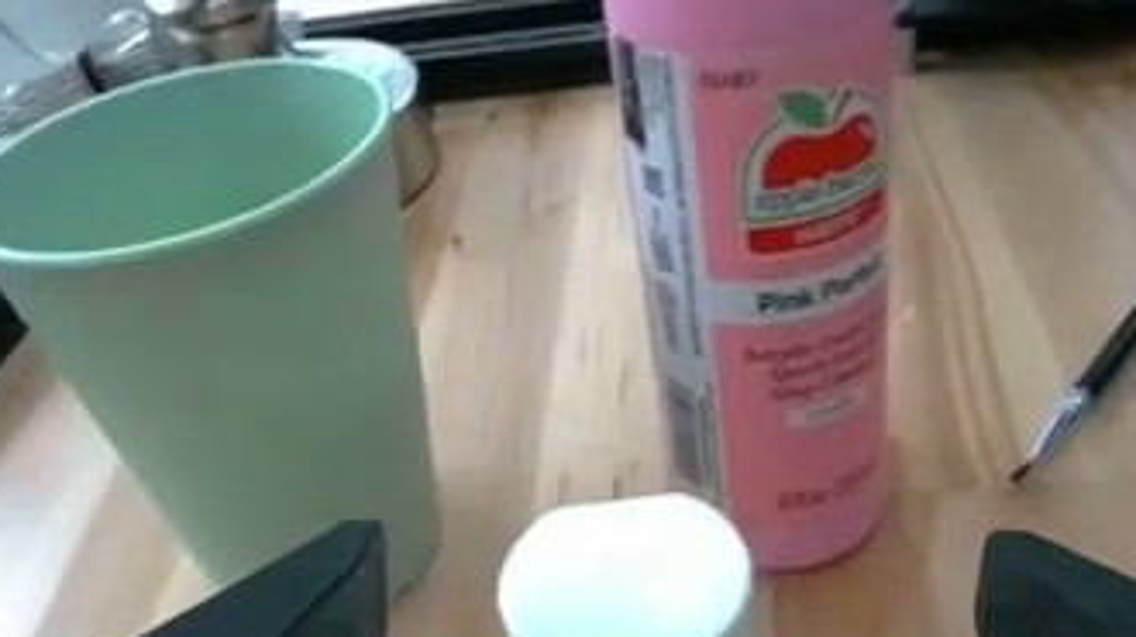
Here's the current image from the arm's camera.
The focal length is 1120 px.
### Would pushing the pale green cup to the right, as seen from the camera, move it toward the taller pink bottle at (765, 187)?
Yes

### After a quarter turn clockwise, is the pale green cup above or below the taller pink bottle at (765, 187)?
Above

